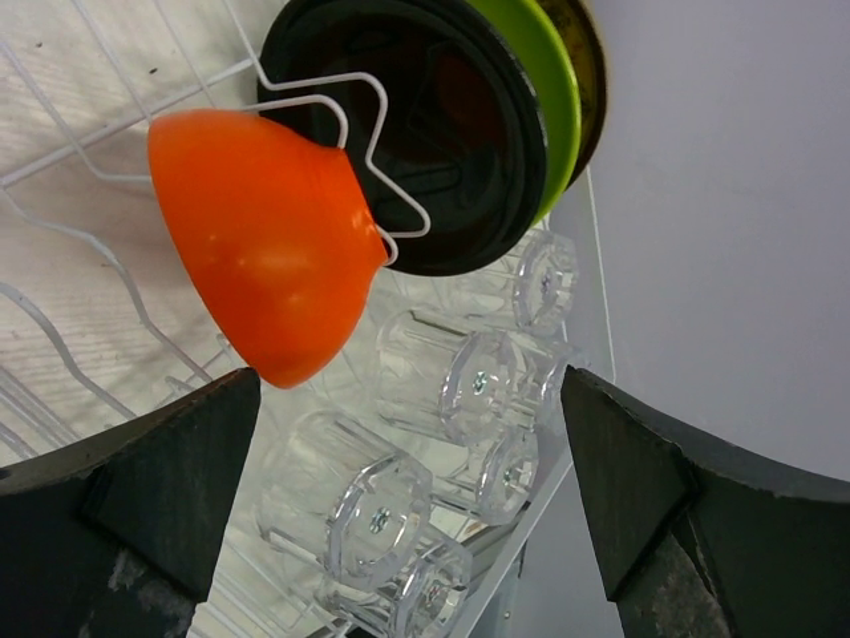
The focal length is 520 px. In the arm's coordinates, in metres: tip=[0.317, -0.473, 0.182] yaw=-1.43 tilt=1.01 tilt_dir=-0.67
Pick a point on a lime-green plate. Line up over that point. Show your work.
Lime-green plate: at (521, 20)
Where the gripper would land: (288, 369)
Error right in the picture: about 0.101 m
Error up in the picture: about 0.132 m
Picture right, in the arm's axes = (cos(yaw), sin(yaw)) = (cos(-1.43), sin(-1.43)) = (0.140, -0.990)
Picture up, in the arm's axes = (-sin(yaw), cos(yaw)) = (0.990, 0.140)
Move = error right * picture right + error up * picture up = 0.101 * (0.140, -0.990) + 0.132 * (0.990, 0.140) = (0.145, -0.082) m
New position = tip + move = (0.317, -0.473) + (0.145, -0.082) = (0.462, -0.555) m
Length of the move = sqrt(0.145^2 + (-0.082)^2) = 0.167 m
Lined up before the move (within 0.02 m)? 0.167 >= 0.02, so no
